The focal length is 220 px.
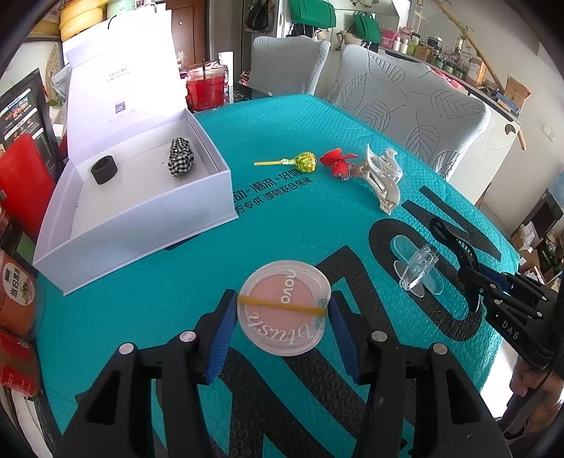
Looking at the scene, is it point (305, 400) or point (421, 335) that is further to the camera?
point (421, 335)

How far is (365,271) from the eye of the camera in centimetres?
18.6

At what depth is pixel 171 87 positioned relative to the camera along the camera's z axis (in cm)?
26.0

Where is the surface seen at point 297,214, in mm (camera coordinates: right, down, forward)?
(17, -25, 223)

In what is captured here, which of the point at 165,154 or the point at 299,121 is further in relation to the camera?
the point at 299,121

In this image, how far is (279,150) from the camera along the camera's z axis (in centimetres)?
29.7

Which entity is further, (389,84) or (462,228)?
(389,84)

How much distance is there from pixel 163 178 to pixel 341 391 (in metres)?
0.298

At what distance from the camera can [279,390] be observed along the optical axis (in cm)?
12.3

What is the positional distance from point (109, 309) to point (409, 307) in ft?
0.895

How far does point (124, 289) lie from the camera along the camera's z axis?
0.515 feet

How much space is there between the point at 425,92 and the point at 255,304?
0.608 m

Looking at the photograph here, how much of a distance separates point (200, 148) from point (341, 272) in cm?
23.1

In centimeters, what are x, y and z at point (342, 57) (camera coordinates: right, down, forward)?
(17.3, -51.2, 43.5)

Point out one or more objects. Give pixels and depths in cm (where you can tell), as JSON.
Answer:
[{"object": "round pink blush compact", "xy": [284, 308], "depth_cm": 11.0}, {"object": "teal mat", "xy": [282, 218], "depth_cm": 21.8}, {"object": "black ring", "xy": [103, 169]}, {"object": "checked scrunchie", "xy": [181, 157], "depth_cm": 22.0}, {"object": "open white box", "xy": [141, 197]}]

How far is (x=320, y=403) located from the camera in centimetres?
11.7

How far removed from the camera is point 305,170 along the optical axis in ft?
0.858

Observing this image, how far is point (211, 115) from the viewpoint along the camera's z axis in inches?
14.35
